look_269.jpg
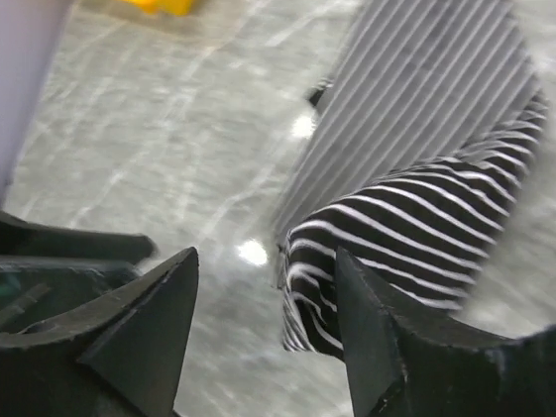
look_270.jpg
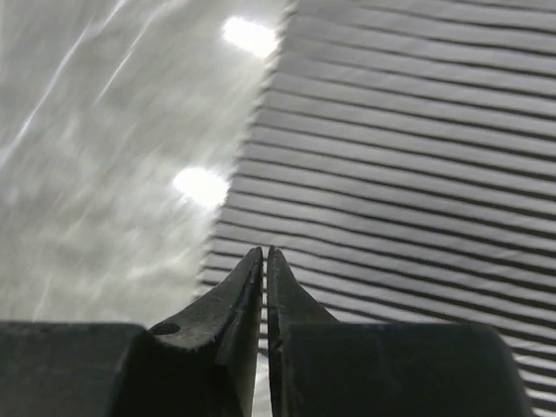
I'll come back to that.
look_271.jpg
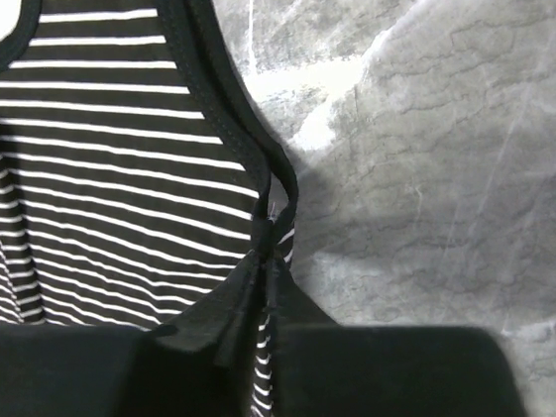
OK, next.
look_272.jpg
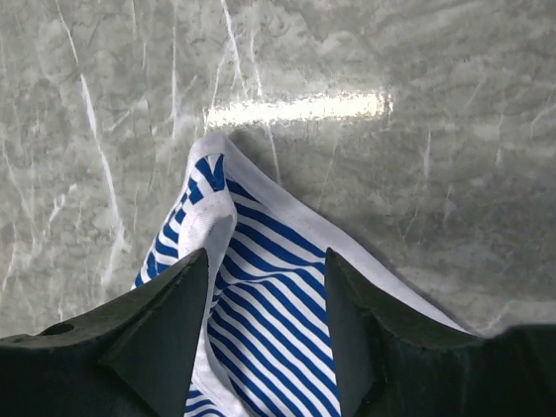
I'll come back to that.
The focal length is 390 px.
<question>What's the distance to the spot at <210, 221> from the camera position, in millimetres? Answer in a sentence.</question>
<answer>The depth of the spot at <210, 221> is 166 millimeters.</answer>
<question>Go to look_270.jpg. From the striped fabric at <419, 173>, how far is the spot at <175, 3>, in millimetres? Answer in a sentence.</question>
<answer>The striped fabric at <419, 173> and the spot at <175, 3> sit about 163 millimeters from each other.</answer>
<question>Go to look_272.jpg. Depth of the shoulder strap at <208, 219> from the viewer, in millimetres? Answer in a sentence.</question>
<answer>The shoulder strap at <208, 219> appears at a camera distance of 166 millimeters.</answer>
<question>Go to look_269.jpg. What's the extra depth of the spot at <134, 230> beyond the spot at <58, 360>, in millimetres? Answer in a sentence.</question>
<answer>Compared with the spot at <58, 360>, the spot at <134, 230> is farther from the lens by 369 millimeters.</answer>
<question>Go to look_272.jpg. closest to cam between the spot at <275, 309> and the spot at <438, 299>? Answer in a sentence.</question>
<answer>Measured from the camera, the closer of the spot at <275, 309> and the spot at <438, 299> is the spot at <438, 299>.</answer>
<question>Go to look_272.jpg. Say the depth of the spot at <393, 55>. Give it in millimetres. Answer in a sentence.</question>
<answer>The spot at <393, 55> lies at roughly 147 millimeters from the camera.</answer>
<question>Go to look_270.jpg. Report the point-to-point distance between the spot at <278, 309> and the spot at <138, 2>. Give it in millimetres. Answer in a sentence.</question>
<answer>The actual distance between the spot at <278, 309> and the spot at <138, 2> is close to 207 millimeters.</answer>
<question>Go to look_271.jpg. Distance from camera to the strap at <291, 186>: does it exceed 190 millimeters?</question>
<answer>no</answer>
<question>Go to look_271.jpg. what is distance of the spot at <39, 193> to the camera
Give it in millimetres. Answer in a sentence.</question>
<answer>The distance from the camera to the spot at <39, 193> is 210 millimeters.</answer>
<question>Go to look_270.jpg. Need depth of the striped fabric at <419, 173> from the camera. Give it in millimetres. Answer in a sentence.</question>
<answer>The distance from the camera to the striped fabric at <419, 173> is 210 millimeters.</answer>
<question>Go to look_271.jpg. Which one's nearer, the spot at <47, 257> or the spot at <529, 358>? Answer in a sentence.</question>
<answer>For the spot at <47, 257> versus the spot at <529, 358>, closer to the camera is the spot at <529, 358>.</answer>
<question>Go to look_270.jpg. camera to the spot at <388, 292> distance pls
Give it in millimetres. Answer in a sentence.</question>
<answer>The camera is separated from the spot at <388, 292> by 225 millimeters.</answer>
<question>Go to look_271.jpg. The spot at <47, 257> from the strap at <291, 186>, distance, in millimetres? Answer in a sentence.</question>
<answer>Going straight from the spot at <47, 257> to the strap at <291, 186> covers 167 millimeters.</answer>
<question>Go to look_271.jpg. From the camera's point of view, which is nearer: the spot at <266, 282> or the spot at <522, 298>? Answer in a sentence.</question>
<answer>Between the spot at <266, 282> and the spot at <522, 298>, the lens is nearest to the spot at <266, 282>.</answer>
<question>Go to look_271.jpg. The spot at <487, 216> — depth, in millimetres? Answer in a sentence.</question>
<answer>The camera depth at the spot at <487, 216> is 129 millimeters.</answer>
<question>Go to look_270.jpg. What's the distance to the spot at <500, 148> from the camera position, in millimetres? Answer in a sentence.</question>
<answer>The z-distance from the camera to the spot at <500, 148> is 201 millimeters.</answer>
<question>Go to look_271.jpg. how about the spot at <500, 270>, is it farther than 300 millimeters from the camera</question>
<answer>no</answer>
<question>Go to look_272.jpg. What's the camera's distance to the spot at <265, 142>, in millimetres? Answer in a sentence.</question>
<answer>Measured from the camera, the spot at <265, 142> is 179 millimeters away.</answer>
